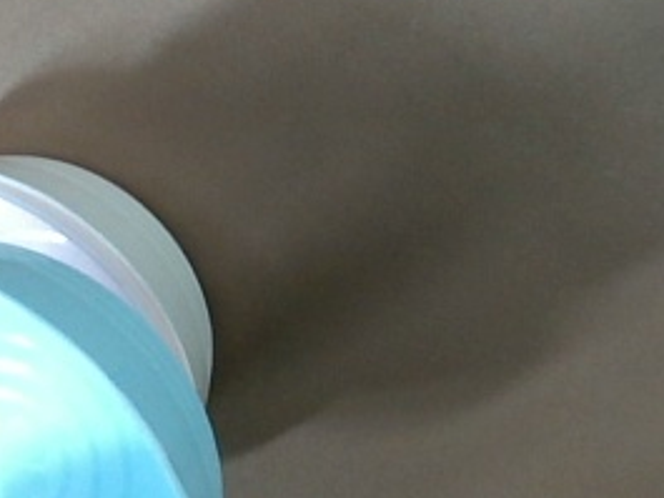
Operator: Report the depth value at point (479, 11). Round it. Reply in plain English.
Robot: The z-distance from the camera to point (479, 11) is 9 in.
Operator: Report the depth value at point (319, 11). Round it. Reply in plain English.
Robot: The z-distance from the camera to point (319, 11) is 9 in.
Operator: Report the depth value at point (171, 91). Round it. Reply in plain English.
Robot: The z-distance from the camera to point (171, 91) is 9 in.
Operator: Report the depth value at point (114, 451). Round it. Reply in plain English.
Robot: The z-distance from the camera to point (114, 451) is 8 in.
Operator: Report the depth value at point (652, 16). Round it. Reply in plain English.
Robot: The z-distance from the camera to point (652, 16) is 8 in.
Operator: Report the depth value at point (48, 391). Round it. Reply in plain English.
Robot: The z-distance from the camera to point (48, 391) is 8 in.
